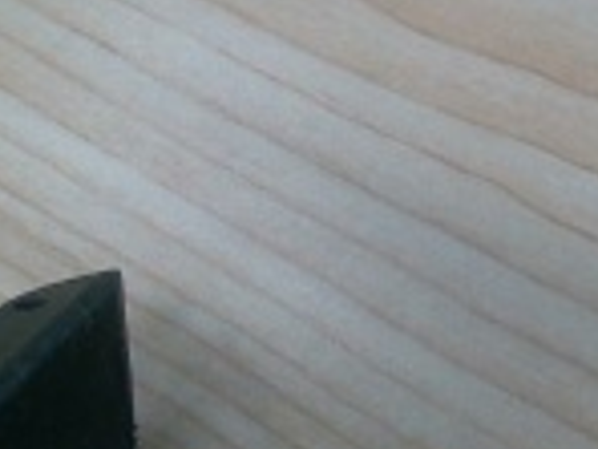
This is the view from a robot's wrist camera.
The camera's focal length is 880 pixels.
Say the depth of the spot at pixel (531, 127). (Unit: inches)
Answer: I'd estimate 4.8 inches.
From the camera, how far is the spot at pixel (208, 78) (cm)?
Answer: I'd say 13.3 centimetres.
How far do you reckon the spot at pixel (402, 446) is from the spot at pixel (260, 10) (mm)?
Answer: Approximately 72 millimetres.
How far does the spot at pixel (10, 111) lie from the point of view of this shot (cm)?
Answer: 13.4 centimetres, roughly.
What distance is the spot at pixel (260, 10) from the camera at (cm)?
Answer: Estimated at 13.9 centimetres.
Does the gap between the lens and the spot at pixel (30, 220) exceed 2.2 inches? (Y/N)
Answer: Y
